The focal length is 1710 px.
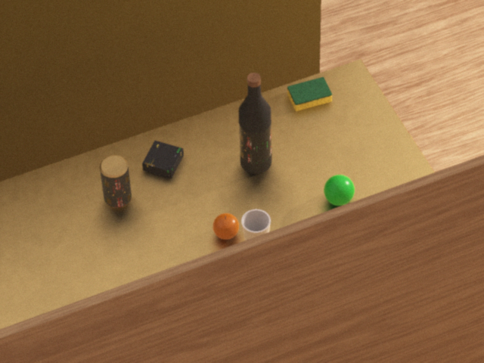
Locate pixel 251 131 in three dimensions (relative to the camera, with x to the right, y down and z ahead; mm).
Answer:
(22, -115, 3960)

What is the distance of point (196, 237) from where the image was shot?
3.965 metres

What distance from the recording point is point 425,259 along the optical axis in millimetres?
3596

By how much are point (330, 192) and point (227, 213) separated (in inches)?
9.65

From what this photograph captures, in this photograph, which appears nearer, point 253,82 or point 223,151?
point 253,82

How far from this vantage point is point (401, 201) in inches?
133.68

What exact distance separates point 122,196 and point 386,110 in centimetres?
70.1

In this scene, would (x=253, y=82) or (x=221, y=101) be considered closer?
(x=253, y=82)

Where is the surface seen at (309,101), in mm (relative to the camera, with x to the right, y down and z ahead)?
(166, -196, 4190)

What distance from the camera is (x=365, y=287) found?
11.744ft

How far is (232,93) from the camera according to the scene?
4.613 meters

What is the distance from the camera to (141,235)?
397.3cm

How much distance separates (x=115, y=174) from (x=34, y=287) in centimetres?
31.9

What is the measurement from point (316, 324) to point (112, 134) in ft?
3.726

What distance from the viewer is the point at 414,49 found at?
5273mm

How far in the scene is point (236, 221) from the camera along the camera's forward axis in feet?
12.905

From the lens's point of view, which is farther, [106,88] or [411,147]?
[106,88]

